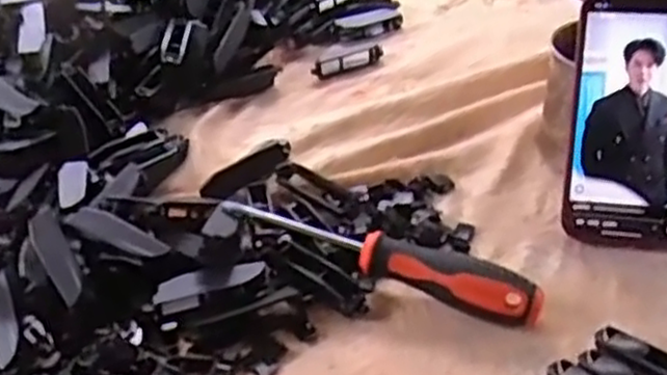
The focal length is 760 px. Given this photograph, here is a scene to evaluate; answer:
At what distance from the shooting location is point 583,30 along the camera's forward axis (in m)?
0.472

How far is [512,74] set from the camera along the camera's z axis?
613 mm

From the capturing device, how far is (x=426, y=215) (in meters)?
0.509

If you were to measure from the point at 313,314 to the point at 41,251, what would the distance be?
0.166 meters

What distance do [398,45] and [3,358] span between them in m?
0.434

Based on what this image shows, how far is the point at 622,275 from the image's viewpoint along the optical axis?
0.469 meters

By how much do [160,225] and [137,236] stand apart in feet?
0.157

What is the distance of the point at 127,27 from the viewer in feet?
2.150

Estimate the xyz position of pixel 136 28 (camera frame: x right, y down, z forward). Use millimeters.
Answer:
(-169, -137, 656)

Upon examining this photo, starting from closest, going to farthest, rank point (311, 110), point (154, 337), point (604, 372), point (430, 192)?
1. point (604, 372)
2. point (154, 337)
3. point (430, 192)
4. point (311, 110)

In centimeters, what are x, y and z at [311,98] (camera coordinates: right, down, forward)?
(-1.9, -7.5, 63.9)

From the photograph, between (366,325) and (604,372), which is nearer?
(604,372)

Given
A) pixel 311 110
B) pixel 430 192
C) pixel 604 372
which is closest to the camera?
pixel 604 372

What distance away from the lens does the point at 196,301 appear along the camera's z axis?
45.9cm

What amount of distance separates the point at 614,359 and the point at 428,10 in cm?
43.4

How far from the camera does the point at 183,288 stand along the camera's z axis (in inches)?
17.72

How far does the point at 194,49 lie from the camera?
24.89 inches

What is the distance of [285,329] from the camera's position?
1.479ft

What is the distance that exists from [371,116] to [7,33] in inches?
11.29

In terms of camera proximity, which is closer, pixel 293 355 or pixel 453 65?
pixel 293 355

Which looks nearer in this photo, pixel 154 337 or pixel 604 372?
pixel 604 372

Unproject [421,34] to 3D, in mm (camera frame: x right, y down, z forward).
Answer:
(82, -142, 710)

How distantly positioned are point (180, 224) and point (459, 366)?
206 mm
